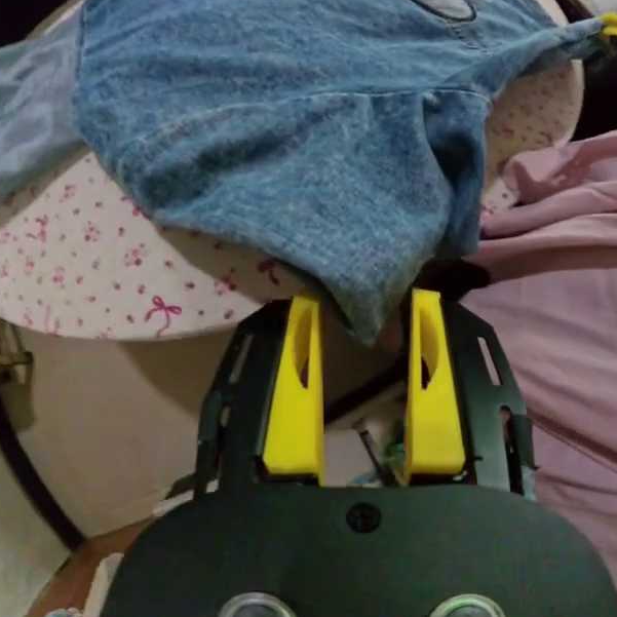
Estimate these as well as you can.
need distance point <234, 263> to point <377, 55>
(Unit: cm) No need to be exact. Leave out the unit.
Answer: 23
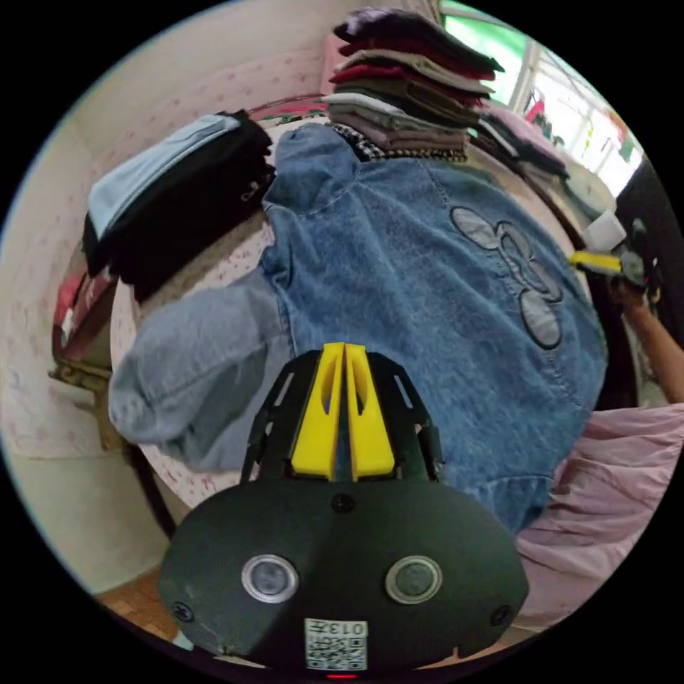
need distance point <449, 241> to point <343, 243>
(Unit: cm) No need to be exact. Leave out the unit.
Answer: 17
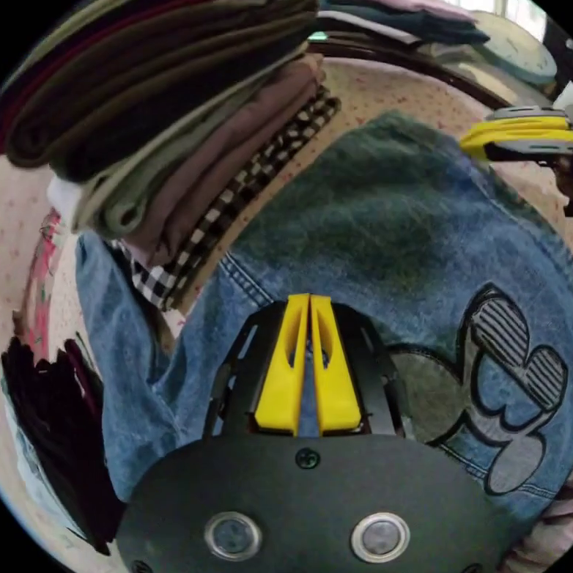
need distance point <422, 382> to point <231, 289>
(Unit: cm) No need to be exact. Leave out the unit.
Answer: 18
